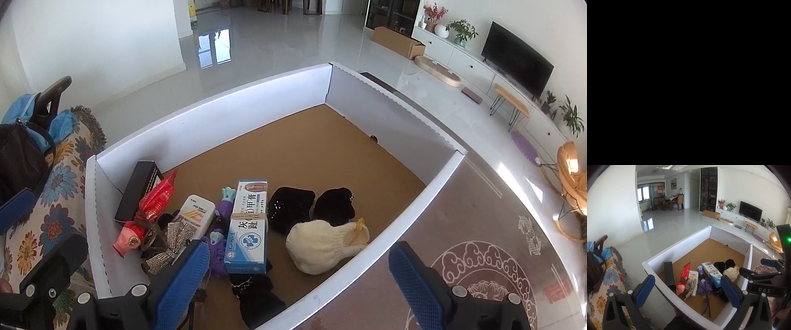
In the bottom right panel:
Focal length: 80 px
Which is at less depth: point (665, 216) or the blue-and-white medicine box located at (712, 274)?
the blue-and-white medicine box located at (712, 274)
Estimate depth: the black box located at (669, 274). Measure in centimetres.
about 25.4 cm
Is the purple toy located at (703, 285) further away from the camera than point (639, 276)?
no
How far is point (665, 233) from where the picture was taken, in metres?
about 1.724 m
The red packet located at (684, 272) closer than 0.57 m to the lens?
yes
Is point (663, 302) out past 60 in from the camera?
no
